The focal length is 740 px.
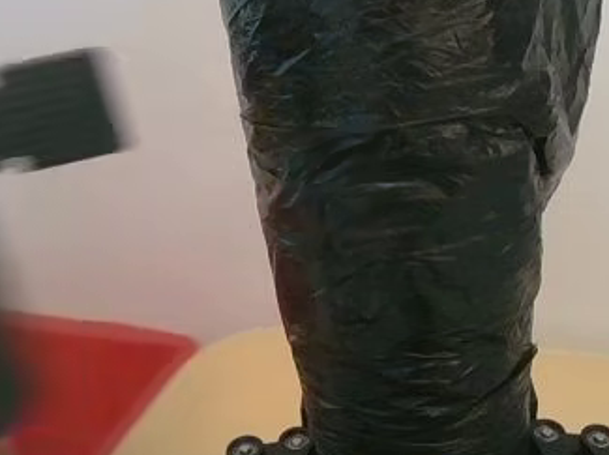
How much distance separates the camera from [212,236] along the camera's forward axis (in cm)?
46.6

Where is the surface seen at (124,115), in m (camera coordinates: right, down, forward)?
(-0.105, -0.067, 0.450)

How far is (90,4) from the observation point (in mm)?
430

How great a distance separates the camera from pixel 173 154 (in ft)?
1.48

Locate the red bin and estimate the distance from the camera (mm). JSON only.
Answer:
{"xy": [103, 364], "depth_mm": 408}

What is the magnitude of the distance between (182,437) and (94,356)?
3.41 inches

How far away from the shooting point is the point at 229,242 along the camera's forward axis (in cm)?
46.5

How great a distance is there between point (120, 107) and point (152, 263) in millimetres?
101

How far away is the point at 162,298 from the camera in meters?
0.49

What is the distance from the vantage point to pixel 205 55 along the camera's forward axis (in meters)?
0.42

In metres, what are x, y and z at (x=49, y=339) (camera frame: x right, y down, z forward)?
(-0.135, 0.060, 0.413)

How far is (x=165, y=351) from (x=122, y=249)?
0.11 m

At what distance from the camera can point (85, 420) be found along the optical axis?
1.385 feet

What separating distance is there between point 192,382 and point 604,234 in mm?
237

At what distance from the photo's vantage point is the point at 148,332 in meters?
0.41
